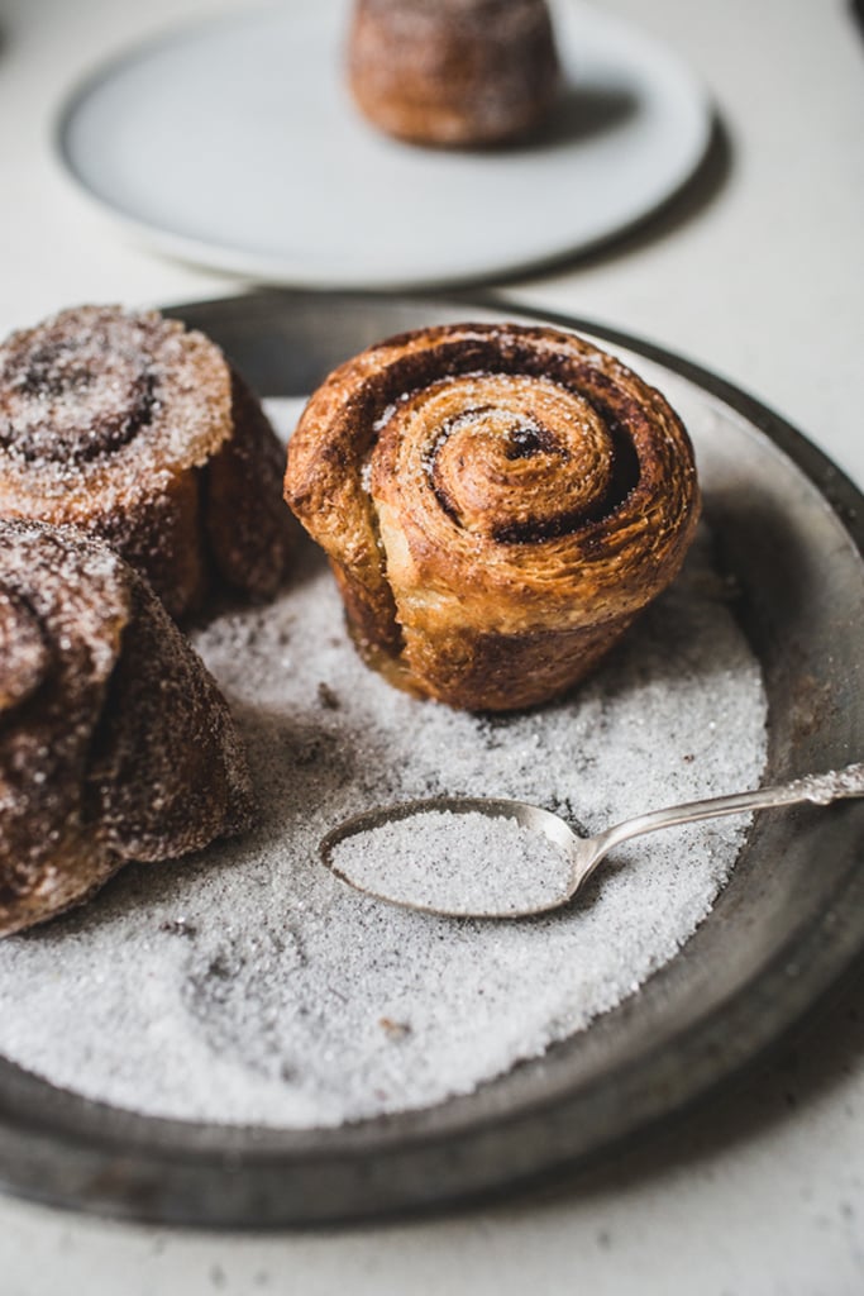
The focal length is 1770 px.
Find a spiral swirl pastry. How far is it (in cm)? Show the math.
Pixel: (491, 506)
Endpoints: (289, 444), (678, 561)
Span in pixels = sqrt((678 - 289)^2 + (561 - 444)^2) = 406 px
Actual span: about 7.8 cm
Distance = focal length * actual span / span in pixels = 1770 * 7.8 / 406 = 34.0 cm
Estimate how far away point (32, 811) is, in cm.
29.5
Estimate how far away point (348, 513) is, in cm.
34.1
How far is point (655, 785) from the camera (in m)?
0.34
